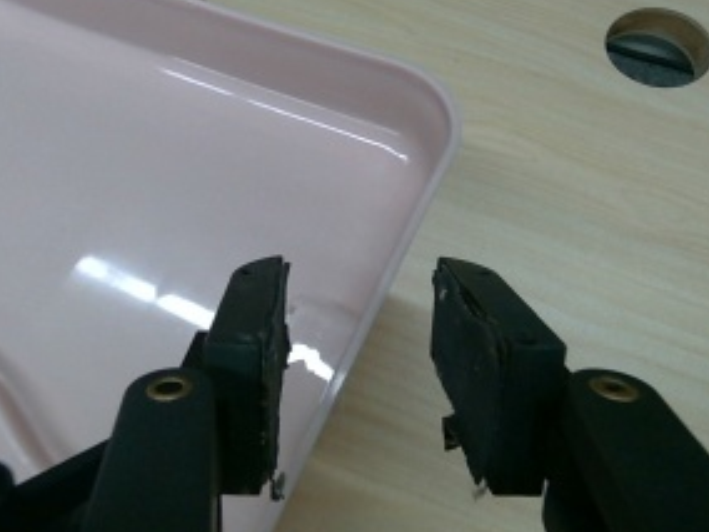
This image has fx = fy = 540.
<question>How far does the point at 390,213 lie from the point of view of this shot?
1: 3.2 cm
2: 6.3 cm
3: 24.1 cm
4: 12.3 cm</question>
<answer>3</answer>
<question>Please determine whether the point at 523,246 is closer to the camera than the point at 537,420.
1: Yes
2: No</question>
<answer>2</answer>
<question>Which is closer: the point at 318,513, the point at 31,106?
1: the point at 31,106
2: the point at 318,513</question>
<answer>2</answer>
<question>Length of the straight line joining the point at 645,278 and the point at 523,246?
1: 5.1 cm
2: 2.8 cm</question>
<answer>1</answer>
<question>Compare the depth of the point at 483,380 and the point at 645,278. Which is farther?
1: the point at 483,380
2: the point at 645,278</question>
<answer>2</answer>
